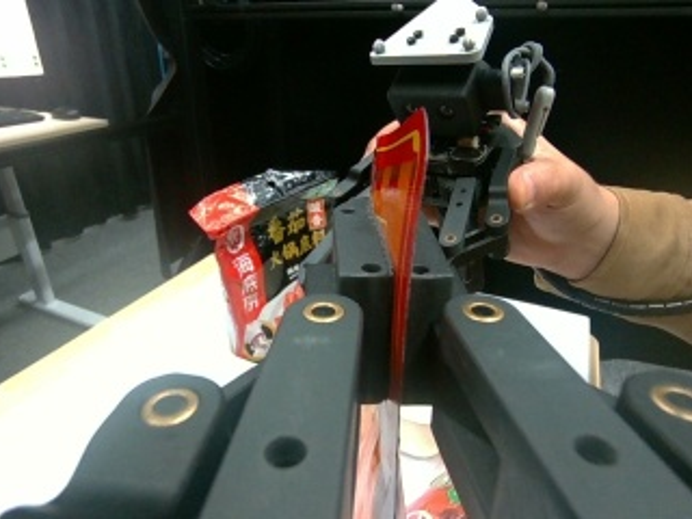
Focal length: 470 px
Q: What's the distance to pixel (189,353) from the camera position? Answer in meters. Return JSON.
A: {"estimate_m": 0.533}
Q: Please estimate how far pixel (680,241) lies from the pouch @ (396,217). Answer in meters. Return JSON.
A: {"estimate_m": 0.323}
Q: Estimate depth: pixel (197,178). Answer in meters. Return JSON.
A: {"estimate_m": 1.560}
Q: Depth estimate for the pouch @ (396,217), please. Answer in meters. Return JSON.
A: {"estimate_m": 0.094}
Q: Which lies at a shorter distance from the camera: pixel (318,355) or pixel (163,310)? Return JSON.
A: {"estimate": "pixel (318,355)"}
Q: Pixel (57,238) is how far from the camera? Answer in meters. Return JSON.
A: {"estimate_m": 2.359}
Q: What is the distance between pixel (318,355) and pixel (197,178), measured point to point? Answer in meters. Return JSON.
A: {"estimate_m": 1.597}
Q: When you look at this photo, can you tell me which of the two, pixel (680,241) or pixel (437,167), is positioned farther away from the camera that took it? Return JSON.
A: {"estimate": "pixel (680,241)"}
